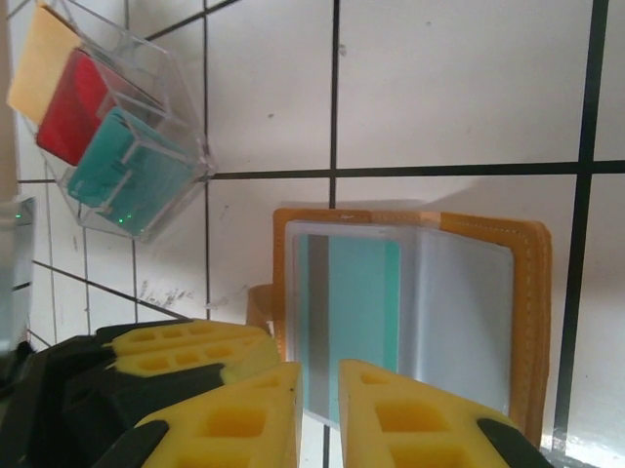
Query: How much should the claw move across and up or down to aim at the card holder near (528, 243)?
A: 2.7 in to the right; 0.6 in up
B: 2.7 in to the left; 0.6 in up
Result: A
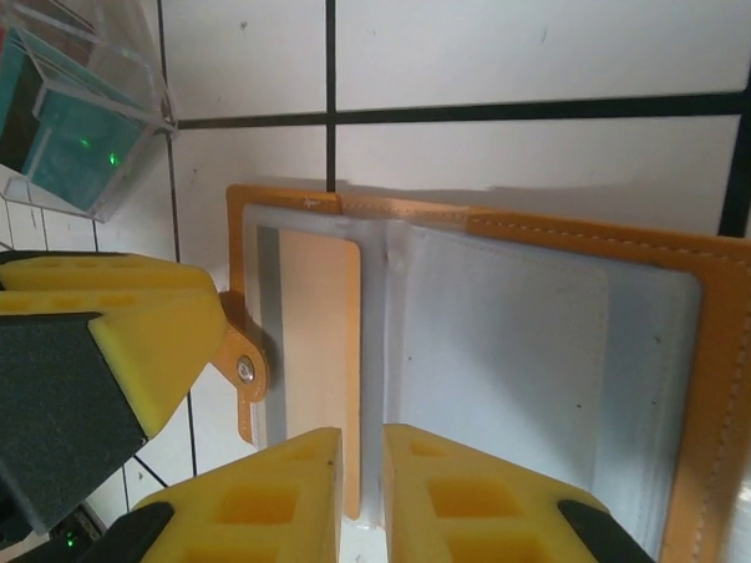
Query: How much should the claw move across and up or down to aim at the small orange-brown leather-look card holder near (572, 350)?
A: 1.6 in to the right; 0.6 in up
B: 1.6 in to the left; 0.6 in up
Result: A
